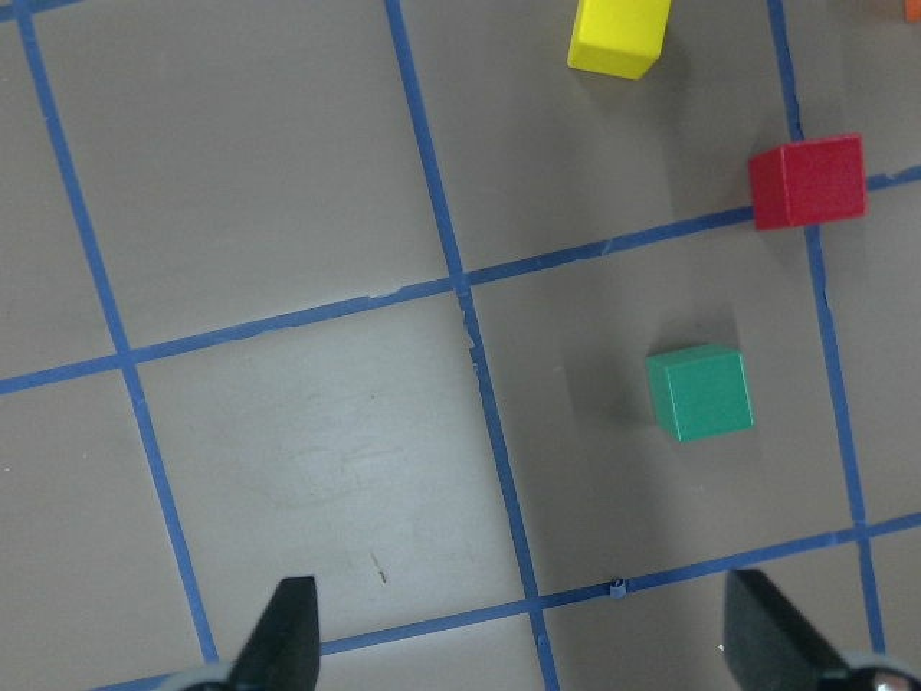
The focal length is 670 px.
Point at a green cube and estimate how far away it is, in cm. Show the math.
Location: (698, 387)
Edge pixels: (654, 401), (746, 382)
Span in pixels = sqrt((746 - 654)^2 + (401 - 382)^2) = 94 px
Physical span ≈ 5.9 cm
Depth = focal length * physical span / span in pixels = 670 * 5.9 / 94 = 42.1 cm
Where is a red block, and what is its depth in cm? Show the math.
Location: (808, 183)
Edge pixels: (802, 141), (814, 222)
Span in pixels = sqrt((814 - 802)^2 + (222 - 141)^2) = 82 px
Physical span ≈ 4.9 cm
Depth = focal length * physical span / span in pixels = 670 * 4.9 / 82 = 40.0 cm
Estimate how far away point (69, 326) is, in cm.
46.1
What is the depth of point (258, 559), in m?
0.480
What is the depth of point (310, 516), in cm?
47.6
